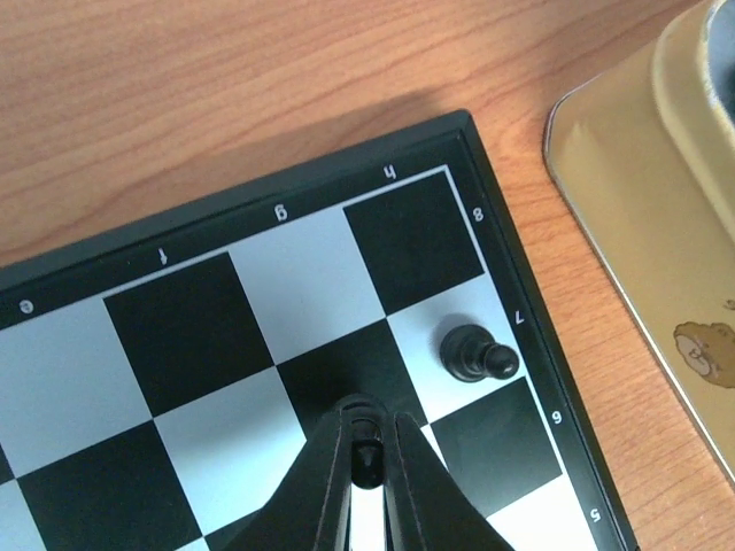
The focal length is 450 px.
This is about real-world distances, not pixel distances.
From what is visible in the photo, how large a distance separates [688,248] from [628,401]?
60mm

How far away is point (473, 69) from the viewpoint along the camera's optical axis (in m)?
0.148

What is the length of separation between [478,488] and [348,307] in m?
0.062

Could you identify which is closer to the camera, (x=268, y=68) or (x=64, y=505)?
(x=64, y=505)

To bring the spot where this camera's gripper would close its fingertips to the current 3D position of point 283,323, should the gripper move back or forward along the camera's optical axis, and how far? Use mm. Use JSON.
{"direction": "forward", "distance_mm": 20}

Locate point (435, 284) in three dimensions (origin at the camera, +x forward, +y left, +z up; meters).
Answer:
(0.124, -0.020, -0.002)

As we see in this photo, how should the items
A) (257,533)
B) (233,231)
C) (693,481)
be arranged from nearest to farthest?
(257,533), (233,231), (693,481)

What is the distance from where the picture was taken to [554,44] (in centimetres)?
15.4

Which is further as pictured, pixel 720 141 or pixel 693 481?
pixel 693 481

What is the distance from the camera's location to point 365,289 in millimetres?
120

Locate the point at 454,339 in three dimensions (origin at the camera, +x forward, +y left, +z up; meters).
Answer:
(0.120, -0.024, -0.017)

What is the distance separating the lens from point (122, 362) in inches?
4.23

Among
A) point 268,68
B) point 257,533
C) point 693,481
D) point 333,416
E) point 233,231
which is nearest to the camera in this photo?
point 257,533

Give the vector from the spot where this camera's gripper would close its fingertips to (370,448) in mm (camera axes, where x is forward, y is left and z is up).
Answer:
(-7, 0, 1)

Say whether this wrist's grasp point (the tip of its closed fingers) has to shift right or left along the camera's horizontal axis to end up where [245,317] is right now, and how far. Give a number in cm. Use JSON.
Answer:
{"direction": "left", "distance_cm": 3.1}

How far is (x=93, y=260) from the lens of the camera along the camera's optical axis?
107mm

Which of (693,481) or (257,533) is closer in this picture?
(257,533)

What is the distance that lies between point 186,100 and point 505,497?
5.73 inches

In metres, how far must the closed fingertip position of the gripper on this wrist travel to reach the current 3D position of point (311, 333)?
0.033

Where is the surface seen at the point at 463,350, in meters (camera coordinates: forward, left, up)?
(0.118, -0.026, -0.019)

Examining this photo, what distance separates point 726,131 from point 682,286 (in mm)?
50

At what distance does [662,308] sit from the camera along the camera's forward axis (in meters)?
0.142

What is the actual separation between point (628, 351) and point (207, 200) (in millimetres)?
145

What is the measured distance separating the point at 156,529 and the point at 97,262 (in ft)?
0.217

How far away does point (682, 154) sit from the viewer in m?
0.107

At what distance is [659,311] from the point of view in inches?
5.66

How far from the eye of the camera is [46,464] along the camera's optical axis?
10.3cm
